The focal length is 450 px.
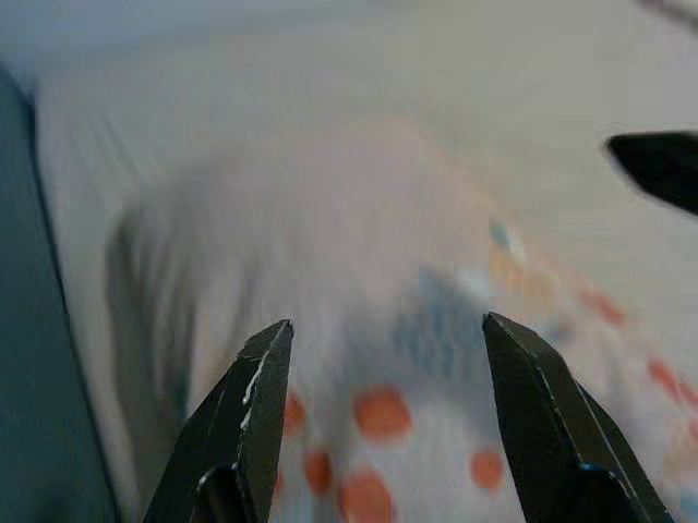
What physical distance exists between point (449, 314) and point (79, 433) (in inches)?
10.63

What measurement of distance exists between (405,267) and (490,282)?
0.057m

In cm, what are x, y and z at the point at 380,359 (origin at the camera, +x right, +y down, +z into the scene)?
(1.6, 5.7, 25.2)

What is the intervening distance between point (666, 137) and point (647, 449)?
0.155 m

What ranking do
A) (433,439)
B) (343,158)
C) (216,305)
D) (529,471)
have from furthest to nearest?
(343,158)
(216,305)
(433,439)
(529,471)

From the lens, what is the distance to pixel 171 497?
6.4 cm

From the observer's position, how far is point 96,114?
593 mm

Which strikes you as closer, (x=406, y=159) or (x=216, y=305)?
(x=216, y=305)

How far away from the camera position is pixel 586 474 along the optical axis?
0.068 metres

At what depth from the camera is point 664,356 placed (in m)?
0.265

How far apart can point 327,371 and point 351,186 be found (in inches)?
5.98

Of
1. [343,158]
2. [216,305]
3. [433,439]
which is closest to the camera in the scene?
[433,439]

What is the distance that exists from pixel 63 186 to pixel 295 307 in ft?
1.267

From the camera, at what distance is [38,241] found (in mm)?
389

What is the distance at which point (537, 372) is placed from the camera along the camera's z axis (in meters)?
0.085

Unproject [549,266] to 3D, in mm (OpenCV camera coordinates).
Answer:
(136, 5, 302)

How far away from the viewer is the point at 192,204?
0.363m

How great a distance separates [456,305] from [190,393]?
0.174m

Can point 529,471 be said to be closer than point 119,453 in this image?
Yes

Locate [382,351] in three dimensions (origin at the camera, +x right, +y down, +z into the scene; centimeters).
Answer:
(1.8, 5.3, 25.5)

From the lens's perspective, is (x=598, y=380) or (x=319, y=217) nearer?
(x=598, y=380)

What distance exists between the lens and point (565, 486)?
7.1 cm

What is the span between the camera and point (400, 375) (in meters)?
0.246
